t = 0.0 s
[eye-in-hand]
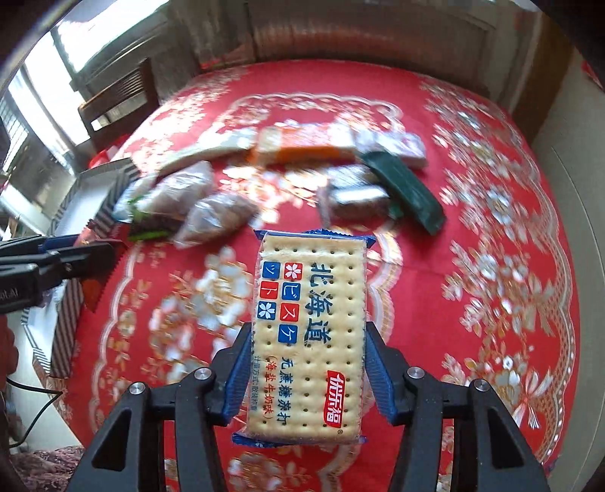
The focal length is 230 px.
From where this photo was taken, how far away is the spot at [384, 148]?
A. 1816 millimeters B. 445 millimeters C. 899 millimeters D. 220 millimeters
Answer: D
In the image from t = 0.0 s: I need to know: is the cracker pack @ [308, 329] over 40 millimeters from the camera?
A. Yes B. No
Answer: A
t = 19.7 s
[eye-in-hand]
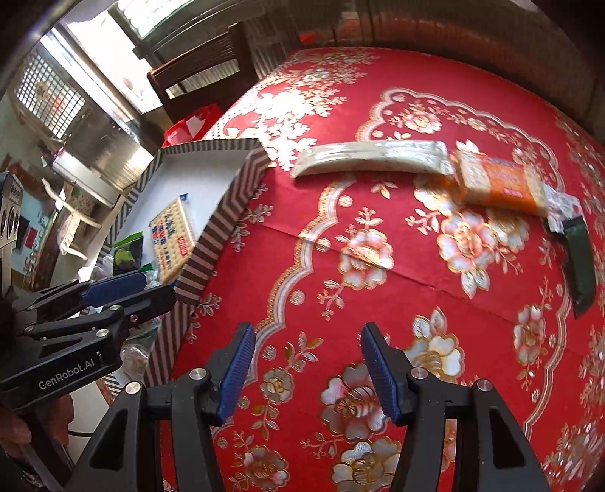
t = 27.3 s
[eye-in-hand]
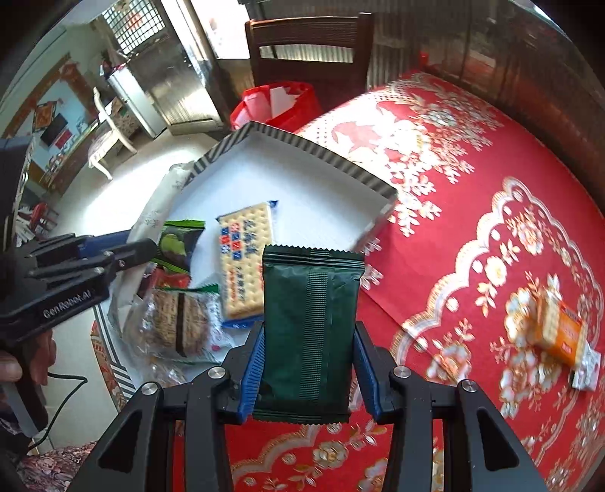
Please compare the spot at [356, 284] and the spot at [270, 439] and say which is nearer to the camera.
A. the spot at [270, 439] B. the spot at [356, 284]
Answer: B
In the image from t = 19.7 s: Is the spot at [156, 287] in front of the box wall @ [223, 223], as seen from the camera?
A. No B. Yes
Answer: B
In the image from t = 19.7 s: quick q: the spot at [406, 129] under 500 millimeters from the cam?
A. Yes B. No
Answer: A
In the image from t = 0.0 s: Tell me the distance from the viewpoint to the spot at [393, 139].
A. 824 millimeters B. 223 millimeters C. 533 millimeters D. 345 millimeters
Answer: B
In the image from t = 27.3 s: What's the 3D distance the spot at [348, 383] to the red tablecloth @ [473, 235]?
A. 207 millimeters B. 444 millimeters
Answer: A
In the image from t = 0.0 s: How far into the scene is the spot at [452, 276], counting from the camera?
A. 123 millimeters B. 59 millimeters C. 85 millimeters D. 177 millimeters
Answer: D
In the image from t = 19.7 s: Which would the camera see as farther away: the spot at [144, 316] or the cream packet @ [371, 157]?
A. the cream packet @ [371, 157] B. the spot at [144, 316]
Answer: A
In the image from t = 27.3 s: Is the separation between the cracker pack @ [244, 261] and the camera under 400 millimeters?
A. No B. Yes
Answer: B
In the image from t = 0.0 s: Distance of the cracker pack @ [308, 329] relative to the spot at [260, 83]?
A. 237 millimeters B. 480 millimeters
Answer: B
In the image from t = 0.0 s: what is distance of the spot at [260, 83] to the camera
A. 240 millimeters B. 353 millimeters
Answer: B
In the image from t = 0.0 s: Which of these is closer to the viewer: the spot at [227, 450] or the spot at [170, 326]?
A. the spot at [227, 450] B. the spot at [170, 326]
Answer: A
